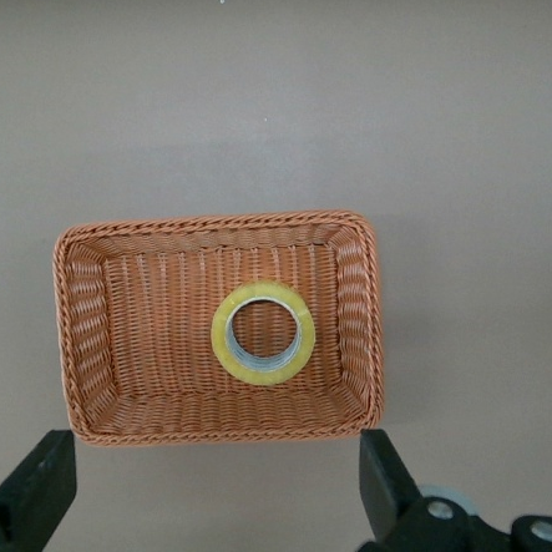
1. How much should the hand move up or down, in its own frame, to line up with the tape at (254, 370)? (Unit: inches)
Move 3.5 inches down.
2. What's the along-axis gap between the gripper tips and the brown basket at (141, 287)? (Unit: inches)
It's 15.9 inches.
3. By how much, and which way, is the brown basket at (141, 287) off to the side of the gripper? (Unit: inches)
Best guess: 4.6 inches to the left.
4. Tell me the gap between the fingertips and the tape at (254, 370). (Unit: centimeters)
Around 35.8 centimeters, I'd say.
